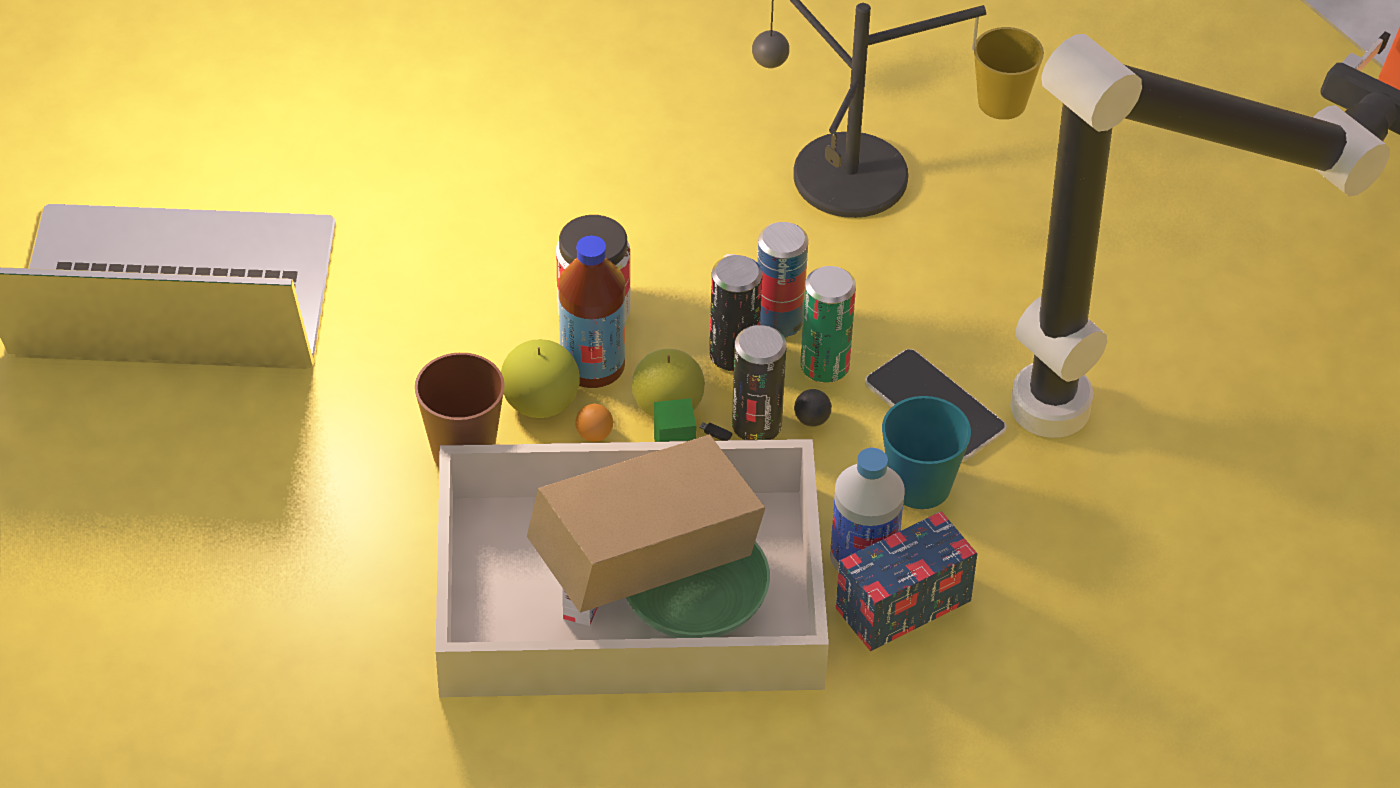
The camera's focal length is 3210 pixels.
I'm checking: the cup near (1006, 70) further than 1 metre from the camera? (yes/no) Yes
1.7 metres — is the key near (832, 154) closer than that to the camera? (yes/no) No
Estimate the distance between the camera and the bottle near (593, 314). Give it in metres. 3.33 metres
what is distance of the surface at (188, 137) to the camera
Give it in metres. 3.66 metres
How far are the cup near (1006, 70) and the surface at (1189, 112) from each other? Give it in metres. 0.52 metres
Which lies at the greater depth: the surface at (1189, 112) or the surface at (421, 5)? The surface at (421, 5)
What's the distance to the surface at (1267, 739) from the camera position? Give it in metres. 3.13 metres
